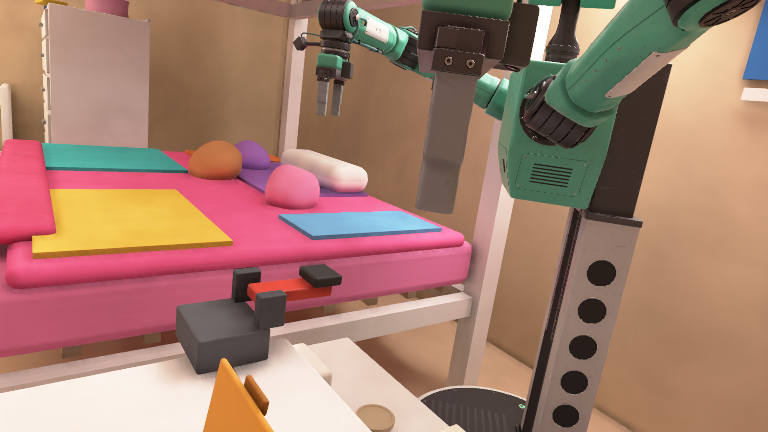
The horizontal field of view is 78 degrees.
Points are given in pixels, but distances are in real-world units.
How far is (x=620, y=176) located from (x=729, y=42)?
39.28 inches

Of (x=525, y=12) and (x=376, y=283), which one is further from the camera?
(x=376, y=283)

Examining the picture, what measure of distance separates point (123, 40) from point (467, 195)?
2.192m

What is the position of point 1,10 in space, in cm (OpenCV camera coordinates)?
(-261.3, -140.4, 323.4)

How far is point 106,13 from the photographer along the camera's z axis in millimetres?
2858

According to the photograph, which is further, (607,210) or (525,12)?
(607,210)

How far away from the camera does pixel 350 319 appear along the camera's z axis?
1560 mm

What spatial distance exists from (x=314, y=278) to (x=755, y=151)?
1.625 m

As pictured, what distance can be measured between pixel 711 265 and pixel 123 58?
312.5 cm

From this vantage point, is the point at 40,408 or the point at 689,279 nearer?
the point at 40,408

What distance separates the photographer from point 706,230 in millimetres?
1705

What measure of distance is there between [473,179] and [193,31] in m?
2.826

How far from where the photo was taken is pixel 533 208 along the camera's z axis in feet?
7.520

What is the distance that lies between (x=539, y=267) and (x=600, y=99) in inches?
64.89

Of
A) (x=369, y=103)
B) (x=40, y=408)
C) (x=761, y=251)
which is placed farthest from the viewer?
(x=369, y=103)

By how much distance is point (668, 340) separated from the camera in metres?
1.819

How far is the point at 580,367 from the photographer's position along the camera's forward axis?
116.9cm

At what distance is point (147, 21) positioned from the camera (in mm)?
2824

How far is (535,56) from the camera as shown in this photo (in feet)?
5.520

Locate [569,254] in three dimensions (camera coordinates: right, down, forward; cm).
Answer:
(46.4, 9.6, 118.5)

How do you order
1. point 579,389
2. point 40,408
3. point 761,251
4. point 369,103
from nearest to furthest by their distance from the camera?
1. point 40,408
2. point 579,389
3. point 761,251
4. point 369,103

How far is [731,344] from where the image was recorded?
1.654 metres

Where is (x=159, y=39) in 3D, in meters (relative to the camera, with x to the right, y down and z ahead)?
(-1.815, -1.427, 3.827)
